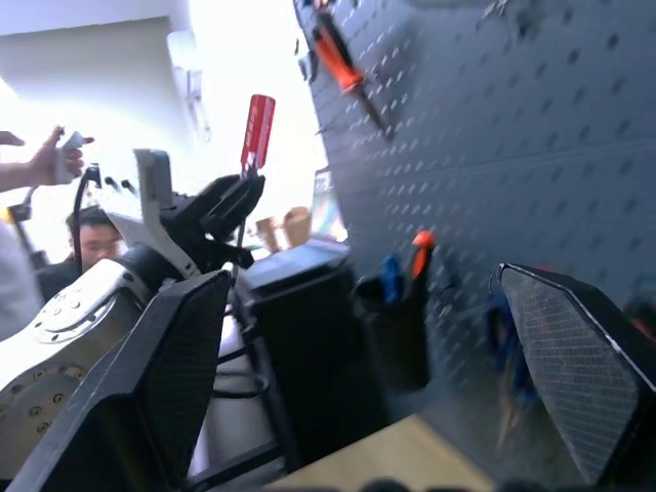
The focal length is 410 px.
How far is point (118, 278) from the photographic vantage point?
24.8cm

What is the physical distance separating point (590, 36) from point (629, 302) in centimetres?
16.7

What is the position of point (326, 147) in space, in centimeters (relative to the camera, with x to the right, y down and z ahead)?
(0.3, -16.6, 66.8)

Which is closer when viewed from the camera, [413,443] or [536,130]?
[536,130]

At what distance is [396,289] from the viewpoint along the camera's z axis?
432 millimetres

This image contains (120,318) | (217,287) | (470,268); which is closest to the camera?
(217,287)

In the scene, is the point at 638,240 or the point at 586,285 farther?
the point at 638,240

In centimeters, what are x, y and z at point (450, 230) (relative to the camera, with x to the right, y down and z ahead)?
(13.0, -1.8, 41.7)

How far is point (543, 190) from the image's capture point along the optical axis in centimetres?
29.5

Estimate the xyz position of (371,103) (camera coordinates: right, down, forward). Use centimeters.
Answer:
(5.6, -17.3, 48.2)

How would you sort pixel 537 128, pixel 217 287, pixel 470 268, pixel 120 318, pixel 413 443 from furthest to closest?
1. pixel 413 443
2. pixel 470 268
3. pixel 537 128
4. pixel 120 318
5. pixel 217 287

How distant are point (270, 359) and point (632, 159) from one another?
751 mm

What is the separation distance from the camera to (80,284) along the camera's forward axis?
0.26 m

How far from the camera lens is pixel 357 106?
0.52 metres

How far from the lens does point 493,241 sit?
0.36 metres

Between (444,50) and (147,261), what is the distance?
29.6cm

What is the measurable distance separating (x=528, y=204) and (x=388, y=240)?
0.855 ft

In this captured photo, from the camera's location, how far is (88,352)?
0.744 feet

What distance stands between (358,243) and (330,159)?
0.486ft

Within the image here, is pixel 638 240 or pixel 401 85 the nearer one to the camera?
pixel 638 240

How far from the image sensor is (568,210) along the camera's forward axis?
0.28 meters

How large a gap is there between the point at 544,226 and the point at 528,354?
0.803 feet

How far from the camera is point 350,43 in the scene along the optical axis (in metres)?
0.49
